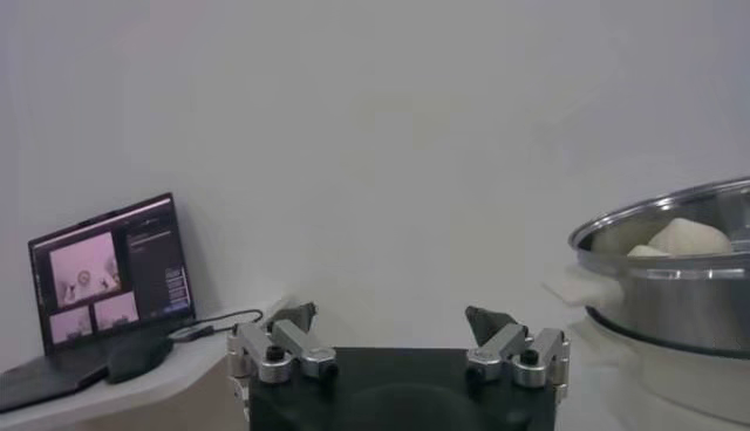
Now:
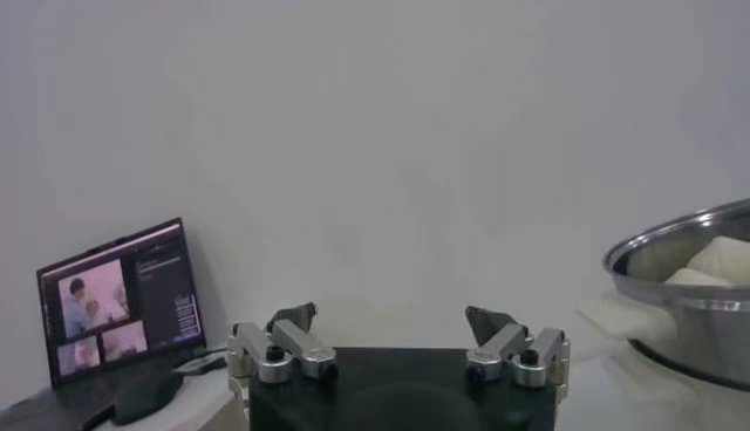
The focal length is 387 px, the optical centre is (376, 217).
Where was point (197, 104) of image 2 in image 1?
[188, 81]
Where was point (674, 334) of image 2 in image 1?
[622, 301]
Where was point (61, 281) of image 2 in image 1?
[53, 252]
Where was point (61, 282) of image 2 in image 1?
[53, 254]
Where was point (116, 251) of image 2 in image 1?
[107, 224]
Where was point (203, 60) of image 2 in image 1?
[194, 36]
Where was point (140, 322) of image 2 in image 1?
[131, 293]
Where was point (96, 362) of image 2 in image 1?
[88, 331]
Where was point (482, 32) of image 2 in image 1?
[469, 17]
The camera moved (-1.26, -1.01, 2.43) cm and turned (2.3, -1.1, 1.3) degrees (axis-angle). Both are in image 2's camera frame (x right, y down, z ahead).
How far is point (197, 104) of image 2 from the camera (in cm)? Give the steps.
In image 1: (188, 81)
Lens distortion: small
Without the rotation = (188, 81) rotated by (-2.3, 1.1, -1.3) degrees = (197, 103)
Parallax in y = 103 − 104 = -1 px, too small to triangulate
Estimated depth ≈ 76.0 cm
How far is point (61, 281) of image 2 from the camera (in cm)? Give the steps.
In image 1: (53, 252)
Lens distortion: small
Without the rotation = (53, 252) rotated by (-2.3, 1.1, -1.3) degrees = (65, 274)
Parallax in y = 274 − 281 = -7 px, too small to triangulate
Estimated depth ≈ 80.1 cm
